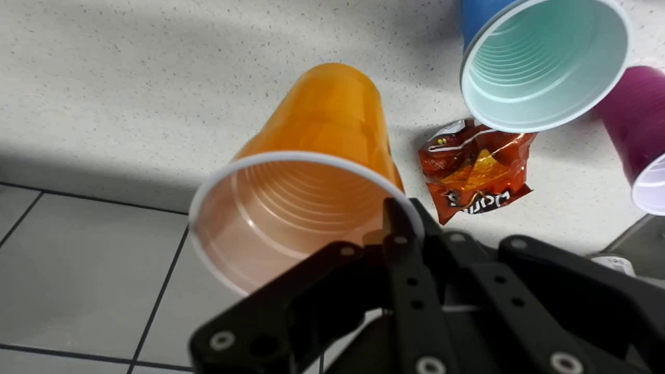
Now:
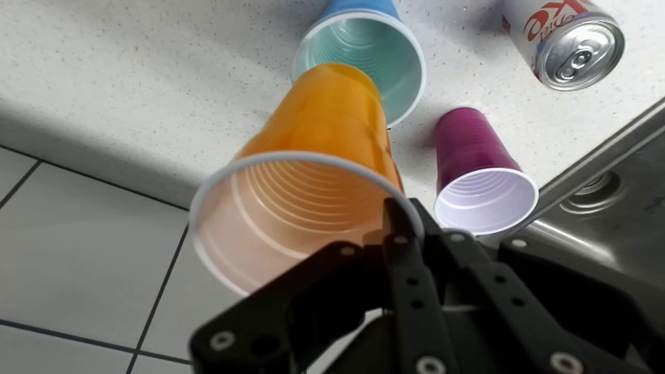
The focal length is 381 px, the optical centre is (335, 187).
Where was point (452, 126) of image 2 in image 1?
[627, 91]
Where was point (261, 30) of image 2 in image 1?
[386, 44]
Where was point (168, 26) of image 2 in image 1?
[294, 66]
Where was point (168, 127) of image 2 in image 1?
hidden
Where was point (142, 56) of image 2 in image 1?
[272, 101]
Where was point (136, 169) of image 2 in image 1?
hidden
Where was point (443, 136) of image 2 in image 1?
[613, 105]
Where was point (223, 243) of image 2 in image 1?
moved
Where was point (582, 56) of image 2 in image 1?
out of view
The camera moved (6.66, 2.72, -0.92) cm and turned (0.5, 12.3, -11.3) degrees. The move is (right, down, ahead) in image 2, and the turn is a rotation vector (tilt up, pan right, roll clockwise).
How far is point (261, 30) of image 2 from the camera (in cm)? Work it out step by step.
Match in image 1: (386, 44)
Lens distortion: small
Without the rotation = (386, 44) rotated by (-0.5, -12.3, 11.3) degrees = (331, 54)
Parallax in x = 331 − 261 = 70 px
Pixels from centre = 331 − 335 = -4 px
Depth = (focal length × move right − pixels from centre × move ahead) ÷ parallax = (381 × 6.66 − (-4) × (-0.92)) ÷ 70 = (2537.46 − 3.68) ÷ 70 = 2533.78 ÷ 70 = 36.2 cm
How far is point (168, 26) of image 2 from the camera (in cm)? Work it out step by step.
Match in image 1: (294, 66)
Lens distortion: small
Without the rotation = (294, 66) rotated by (-0.5, -12.3, 11.3) degrees = (235, 51)
Parallax in x = 235 − 168 = 67 px
Pixels from centre = 235 − 335 = -100 px
Depth = (focal length × move right − pixels from centre × move ahead) ÷ parallax = (381 × 6.66 − (-100) × (-0.92)) ÷ 67 = (2537.46 − 92) ÷ 67 = 2445.46 ÷ 67 = 36.5 cm
